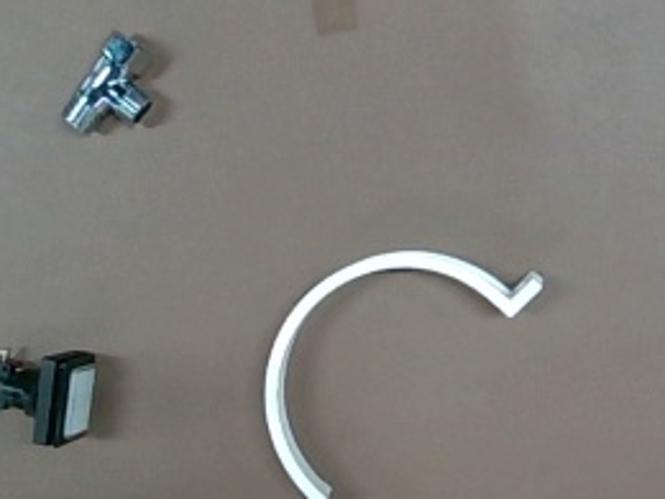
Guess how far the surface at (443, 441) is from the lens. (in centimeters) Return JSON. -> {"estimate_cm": 57.0}
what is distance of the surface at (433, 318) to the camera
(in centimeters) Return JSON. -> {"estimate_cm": 56.6}
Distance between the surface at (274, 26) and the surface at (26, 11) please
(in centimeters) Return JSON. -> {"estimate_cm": 14.0}
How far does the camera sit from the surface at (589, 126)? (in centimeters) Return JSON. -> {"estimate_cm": 54.9}
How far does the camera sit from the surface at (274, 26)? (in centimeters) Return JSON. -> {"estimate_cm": 56.6}
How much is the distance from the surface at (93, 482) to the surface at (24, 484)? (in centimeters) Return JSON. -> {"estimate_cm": 4.1}
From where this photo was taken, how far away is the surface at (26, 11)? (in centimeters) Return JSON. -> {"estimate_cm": 58.1}
